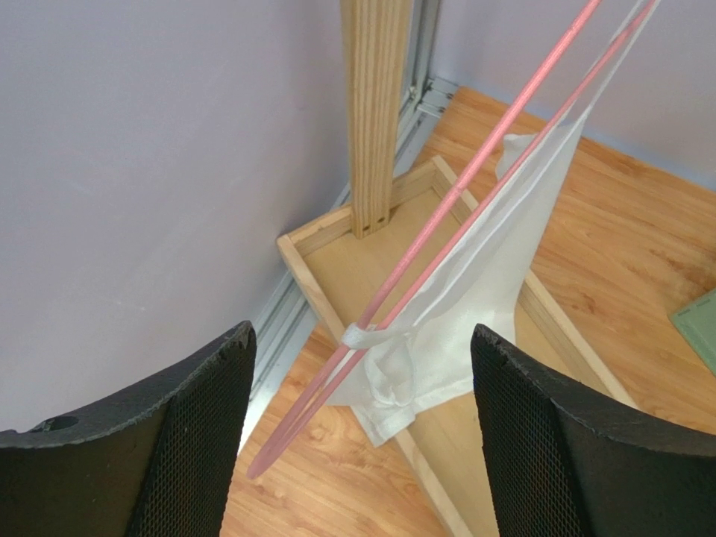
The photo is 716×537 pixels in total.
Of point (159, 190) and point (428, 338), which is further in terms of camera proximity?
point (428, 338)

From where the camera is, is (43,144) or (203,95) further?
(203,95)

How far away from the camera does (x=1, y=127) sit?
220mm

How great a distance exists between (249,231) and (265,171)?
68 mm

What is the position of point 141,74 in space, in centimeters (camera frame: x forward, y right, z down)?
(27.9, -12.4, -11.1)

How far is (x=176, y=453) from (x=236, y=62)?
0.326m

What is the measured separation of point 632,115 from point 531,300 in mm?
300

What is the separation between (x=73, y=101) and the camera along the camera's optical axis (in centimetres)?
24.8

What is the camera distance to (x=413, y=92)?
756mm

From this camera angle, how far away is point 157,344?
0.442m

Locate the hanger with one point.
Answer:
(434, 223)

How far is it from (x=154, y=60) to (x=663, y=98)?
1.960 feet

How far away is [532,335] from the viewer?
0.582 meters

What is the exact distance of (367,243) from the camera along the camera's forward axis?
0.631 meters

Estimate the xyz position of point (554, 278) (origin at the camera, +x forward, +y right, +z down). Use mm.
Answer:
(615, 252, 13)

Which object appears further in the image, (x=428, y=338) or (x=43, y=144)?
(x=428, y=338)

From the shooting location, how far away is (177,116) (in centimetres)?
32.2

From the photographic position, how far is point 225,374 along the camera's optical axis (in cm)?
11.7
